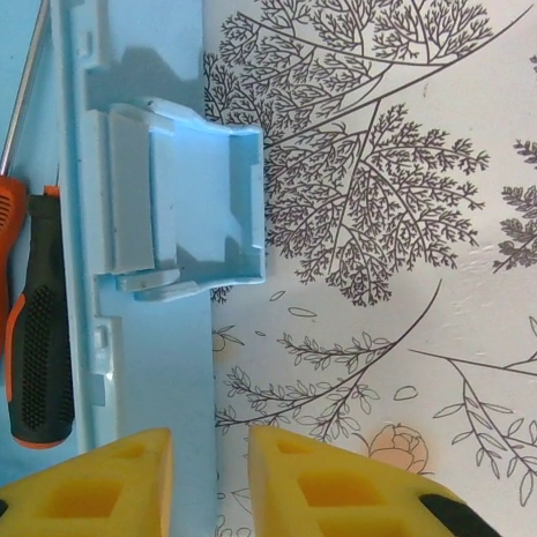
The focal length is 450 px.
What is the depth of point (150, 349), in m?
0.122
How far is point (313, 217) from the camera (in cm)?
14.2
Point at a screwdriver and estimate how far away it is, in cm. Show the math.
Pixel: (38, 351)
Opposite edges: (27, 199), (43, 448)
Size in pixels = √((43 - 27)² + (448 - 199)²) = 250 px
Real size ≈ 9.2 cm
Distance = focal length × real size / size in pixels = 450 × 9.2 / 250 = 16.6 cm
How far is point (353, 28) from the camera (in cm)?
13.1
